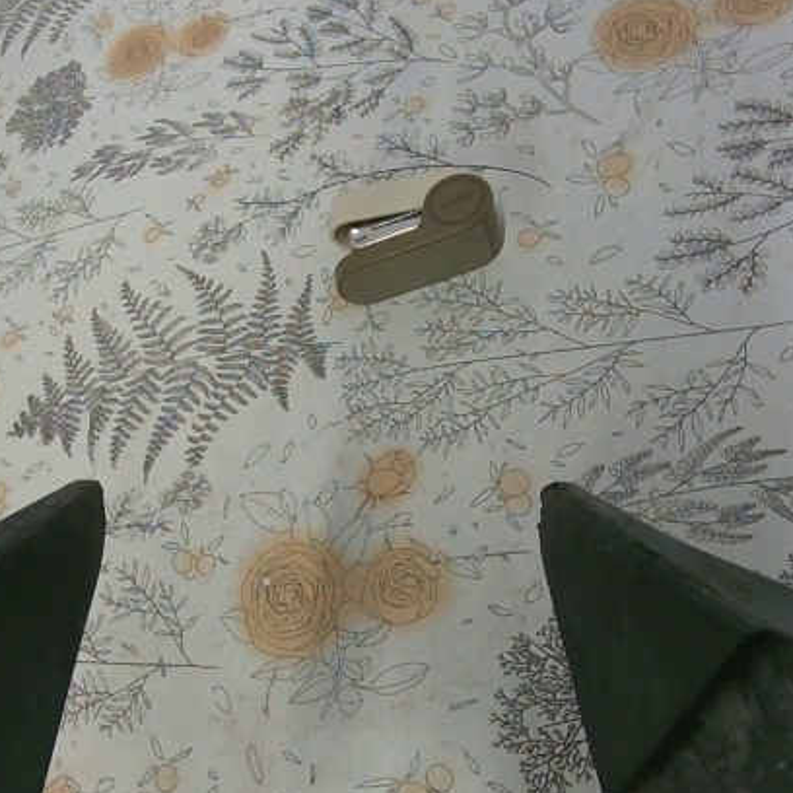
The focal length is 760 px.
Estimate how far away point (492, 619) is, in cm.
24.7
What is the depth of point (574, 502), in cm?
13.0
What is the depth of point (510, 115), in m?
0.315
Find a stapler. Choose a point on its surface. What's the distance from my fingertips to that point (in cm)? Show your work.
Where the fingertips would meet: pixel (320, 502), depth ~ 14.9 cm
Stapler: pixel (418, 232), depth ~ 27.9 cm
Ahead = object depth - fingertip depth = 27.9 - 14.9 = 13.0 cm
Right of the fingertips ~ 3.5 cm
Down from the fingertips ~ -8.3 cm
Distance = sqrt(ahead**2 + right**2 + down**2) = sqrt(13.0**2 + 3.5**2 + (-8.3)**2) = 15.8 cm
